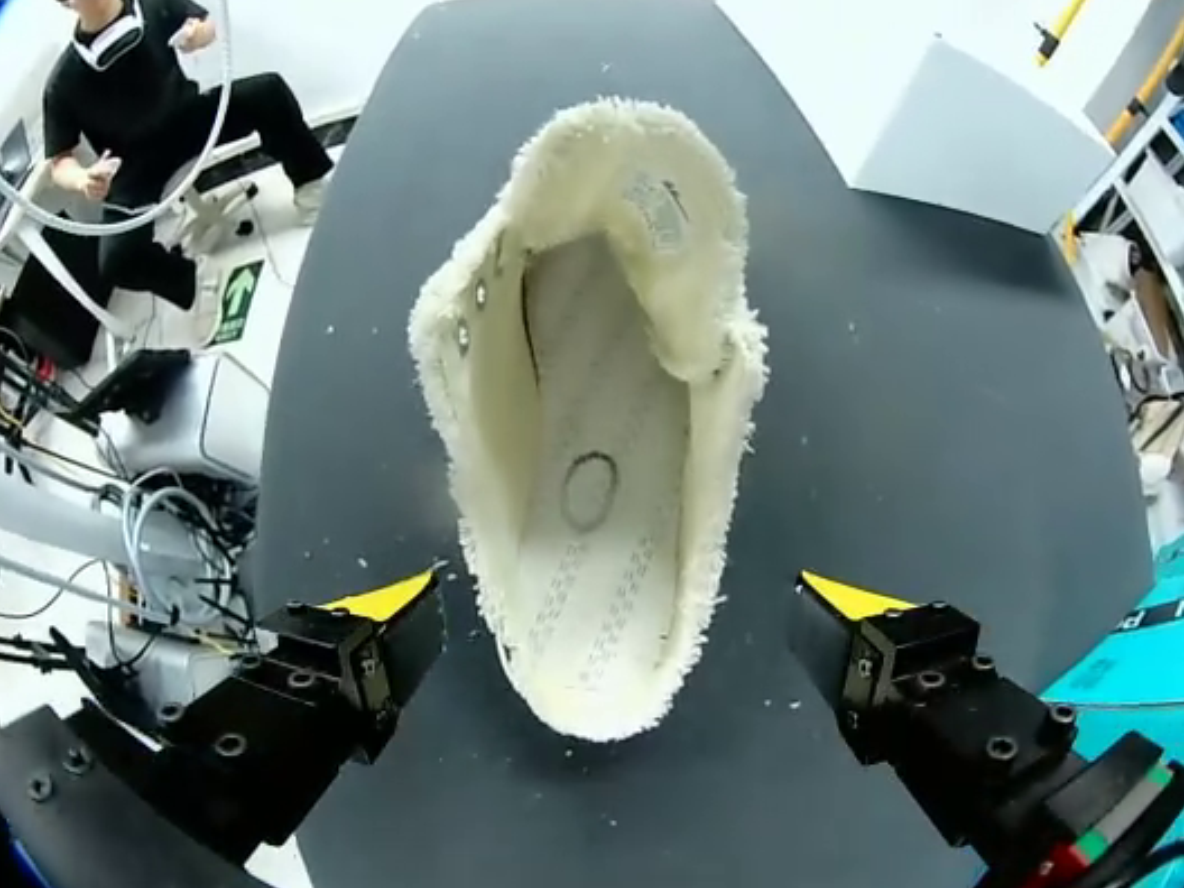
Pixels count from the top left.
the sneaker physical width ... 3 in
